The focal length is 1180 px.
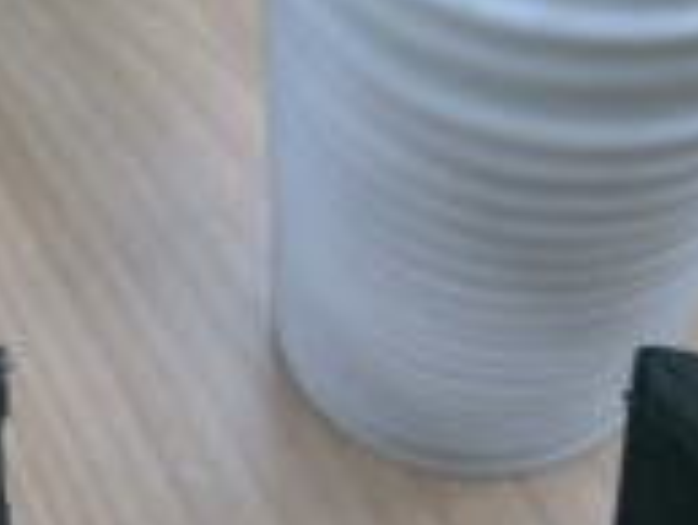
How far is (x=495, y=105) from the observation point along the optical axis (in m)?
0.126

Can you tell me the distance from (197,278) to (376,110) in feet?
0.327

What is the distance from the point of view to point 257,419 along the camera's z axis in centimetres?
21.1

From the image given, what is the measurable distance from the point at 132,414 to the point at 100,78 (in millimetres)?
79

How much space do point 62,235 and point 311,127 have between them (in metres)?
0.097

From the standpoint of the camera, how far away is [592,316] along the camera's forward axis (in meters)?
0.165

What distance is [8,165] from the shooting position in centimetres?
23.9

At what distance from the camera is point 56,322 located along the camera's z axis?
0.723ft

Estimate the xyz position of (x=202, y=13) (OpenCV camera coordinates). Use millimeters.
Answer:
(-33, -54, 262)

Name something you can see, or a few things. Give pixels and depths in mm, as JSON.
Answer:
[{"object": "cups", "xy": [592, 105], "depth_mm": 126}]

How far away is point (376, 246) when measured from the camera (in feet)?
0.515

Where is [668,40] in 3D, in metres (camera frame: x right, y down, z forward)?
(0.030, -0.021, 0.120)

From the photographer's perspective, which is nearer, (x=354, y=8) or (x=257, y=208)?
(x=354, y=8)

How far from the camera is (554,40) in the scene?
0.388ft

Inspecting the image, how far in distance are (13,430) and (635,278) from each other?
0.371ft

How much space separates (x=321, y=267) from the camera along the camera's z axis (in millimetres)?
174
